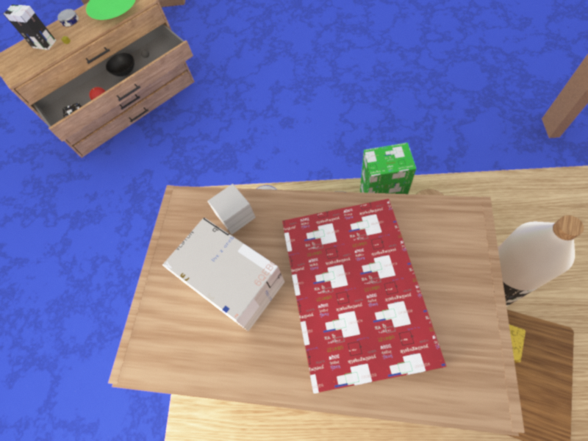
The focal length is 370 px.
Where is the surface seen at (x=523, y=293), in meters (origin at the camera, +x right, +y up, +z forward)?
(0.388, -0.123, 0.625)

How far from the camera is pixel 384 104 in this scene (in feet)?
6.450

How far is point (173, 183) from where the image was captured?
1.886 metres

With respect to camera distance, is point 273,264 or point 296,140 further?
point 296,140

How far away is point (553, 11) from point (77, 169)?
2824 mm

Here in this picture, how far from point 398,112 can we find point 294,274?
1.679 metres

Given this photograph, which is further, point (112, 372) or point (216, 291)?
point (112, 372)

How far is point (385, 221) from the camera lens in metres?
0.493

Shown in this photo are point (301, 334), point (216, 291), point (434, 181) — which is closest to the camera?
point (216, 291)

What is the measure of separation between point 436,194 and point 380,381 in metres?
0.449

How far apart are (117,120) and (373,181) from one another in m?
1.750

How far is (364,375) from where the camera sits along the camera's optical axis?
0.413 metres

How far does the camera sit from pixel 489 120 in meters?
1.850

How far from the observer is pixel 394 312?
0.440 meters

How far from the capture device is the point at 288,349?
445 millimetres

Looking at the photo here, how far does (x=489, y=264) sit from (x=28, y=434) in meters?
1.772

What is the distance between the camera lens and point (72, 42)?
1.677m

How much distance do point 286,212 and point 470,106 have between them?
5.728 feet

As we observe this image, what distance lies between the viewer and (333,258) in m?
0.478

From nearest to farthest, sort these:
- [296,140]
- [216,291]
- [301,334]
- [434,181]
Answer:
[216,291] < [301,334] < [434,181] < [296,140]

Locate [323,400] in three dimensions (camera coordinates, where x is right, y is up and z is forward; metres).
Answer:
(0.033, -0.203, 0.417)

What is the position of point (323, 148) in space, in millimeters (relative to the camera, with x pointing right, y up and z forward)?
(148, 368, 1884)
